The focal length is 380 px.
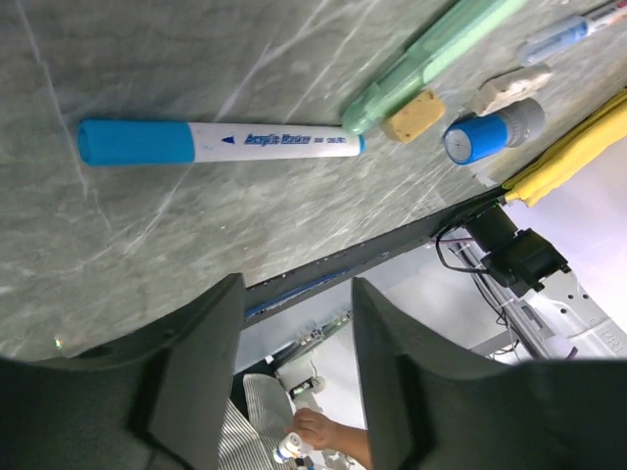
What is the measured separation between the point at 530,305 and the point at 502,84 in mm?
432

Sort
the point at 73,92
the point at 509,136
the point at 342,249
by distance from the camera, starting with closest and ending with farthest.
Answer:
the point at 73,92 < the point at 509,136 < the point at 342,249

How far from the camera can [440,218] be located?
0.531 metres

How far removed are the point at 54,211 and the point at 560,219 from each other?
898mm

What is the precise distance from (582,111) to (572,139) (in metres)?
0.072

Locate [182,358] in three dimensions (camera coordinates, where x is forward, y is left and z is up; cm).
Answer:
(8.0, 2.7, -2.5)

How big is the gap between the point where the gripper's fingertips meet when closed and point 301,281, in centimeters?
25.0

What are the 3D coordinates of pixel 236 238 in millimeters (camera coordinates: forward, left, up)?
(223, 44, -1)

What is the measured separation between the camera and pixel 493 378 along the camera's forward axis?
0.040 metres

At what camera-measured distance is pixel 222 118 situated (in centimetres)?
13.2

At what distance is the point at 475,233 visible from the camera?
59.6cm

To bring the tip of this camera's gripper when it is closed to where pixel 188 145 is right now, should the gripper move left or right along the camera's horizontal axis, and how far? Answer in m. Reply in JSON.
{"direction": "left", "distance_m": 0.032}

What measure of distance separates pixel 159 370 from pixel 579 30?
264mm

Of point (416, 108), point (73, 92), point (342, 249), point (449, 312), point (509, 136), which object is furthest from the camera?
point (449, 312)

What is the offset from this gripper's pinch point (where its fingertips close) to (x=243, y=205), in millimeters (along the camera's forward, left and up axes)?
(44, 29, 34)

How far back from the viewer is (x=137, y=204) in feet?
0.480

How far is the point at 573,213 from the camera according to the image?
76.9 cm

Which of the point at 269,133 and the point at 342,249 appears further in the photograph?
the point at 342,249

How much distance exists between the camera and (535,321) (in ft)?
2.756

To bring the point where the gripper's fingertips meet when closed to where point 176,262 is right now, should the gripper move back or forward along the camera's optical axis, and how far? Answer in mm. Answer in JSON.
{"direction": "forward", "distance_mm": 59}

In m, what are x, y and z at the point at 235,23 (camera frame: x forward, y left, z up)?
(0.102, 0.021, 0.058)

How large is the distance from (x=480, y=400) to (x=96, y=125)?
4.26 inches

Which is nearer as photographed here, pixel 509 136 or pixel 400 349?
pixel 400 349

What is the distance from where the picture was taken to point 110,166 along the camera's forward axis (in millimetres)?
122

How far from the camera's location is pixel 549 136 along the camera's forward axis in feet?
1.521

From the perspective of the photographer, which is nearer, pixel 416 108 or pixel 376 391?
pixel 376 391

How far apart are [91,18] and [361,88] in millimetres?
104
